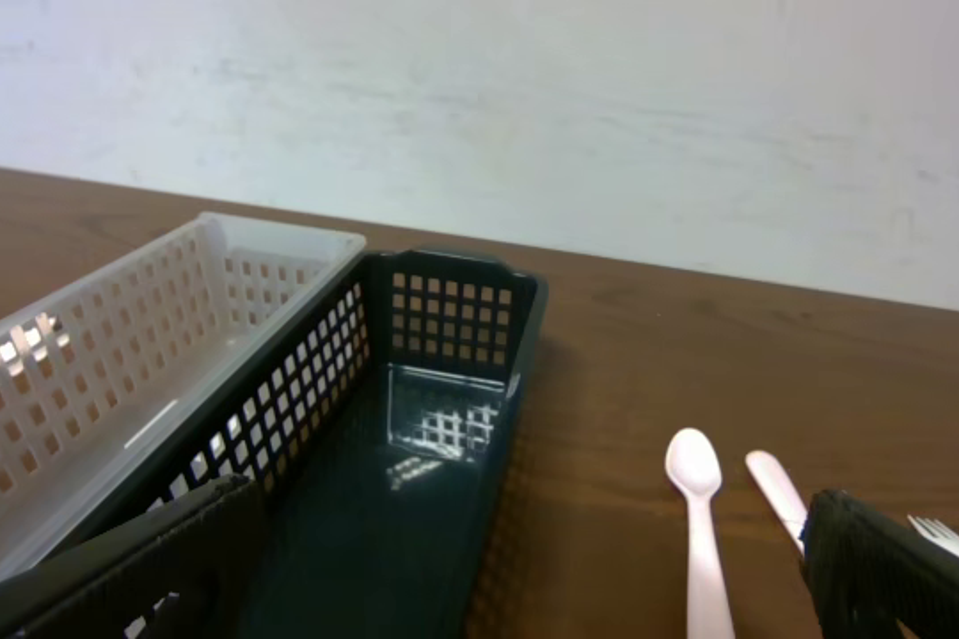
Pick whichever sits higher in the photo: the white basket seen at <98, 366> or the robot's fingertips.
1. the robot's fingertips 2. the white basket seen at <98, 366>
2
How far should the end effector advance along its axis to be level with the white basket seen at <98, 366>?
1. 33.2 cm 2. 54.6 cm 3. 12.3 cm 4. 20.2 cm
4
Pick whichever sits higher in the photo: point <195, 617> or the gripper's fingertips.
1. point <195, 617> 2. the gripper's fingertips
2
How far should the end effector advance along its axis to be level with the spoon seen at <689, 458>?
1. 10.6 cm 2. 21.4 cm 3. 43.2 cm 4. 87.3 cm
2
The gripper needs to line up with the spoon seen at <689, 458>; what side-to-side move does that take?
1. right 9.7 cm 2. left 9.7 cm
1
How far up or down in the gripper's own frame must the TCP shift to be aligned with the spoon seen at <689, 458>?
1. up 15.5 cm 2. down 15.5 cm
2
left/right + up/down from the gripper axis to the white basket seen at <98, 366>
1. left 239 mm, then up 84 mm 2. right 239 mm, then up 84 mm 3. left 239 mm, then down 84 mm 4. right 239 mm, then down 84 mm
3
